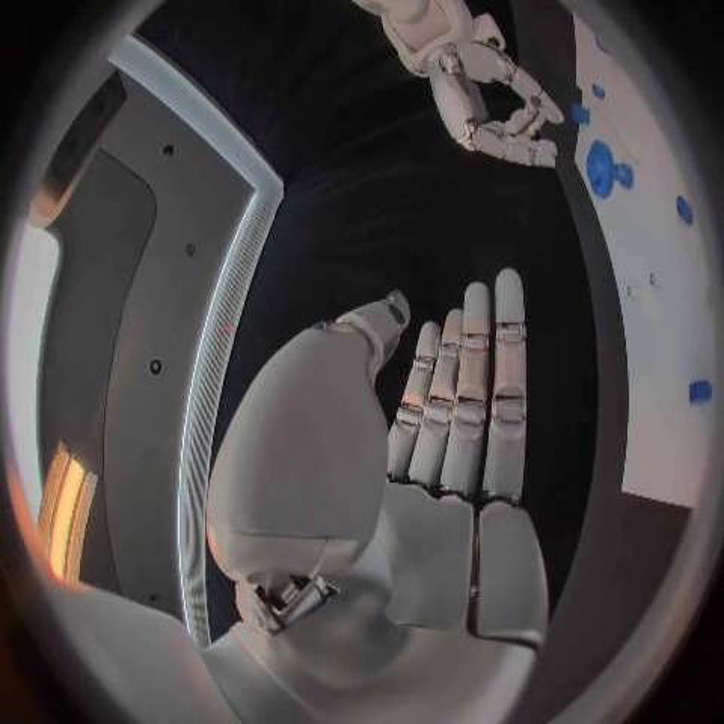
Question: Along the optical axis, what's the offset from the point at (213, 192) to the point at (251, 214), in inches? Answer in JSON.
Answer: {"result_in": 11.2}

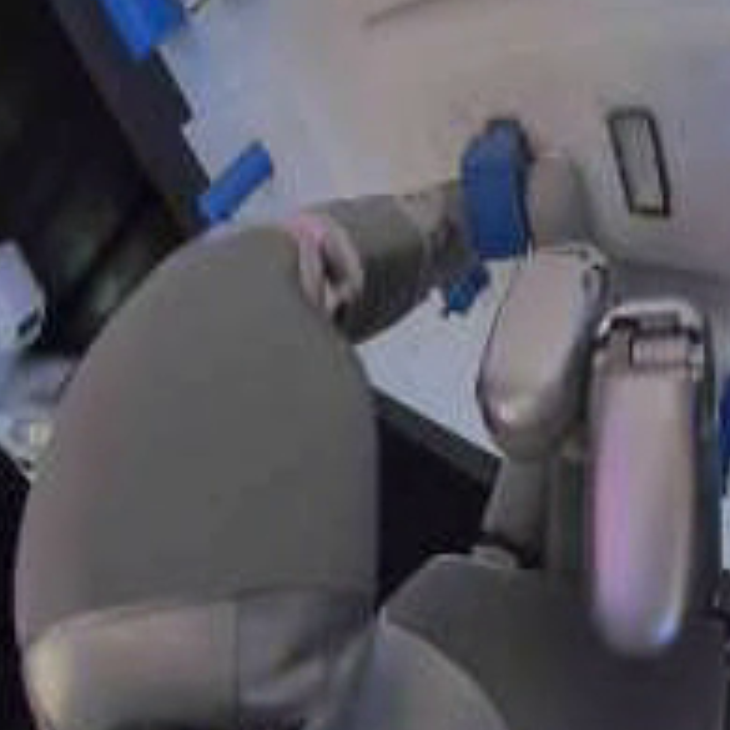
Question: Along the optical axis, what's the offset from the point at (432, 117) to the point at (132, 117), in inches? Answer in JSON.
Answer: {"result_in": 13.7}

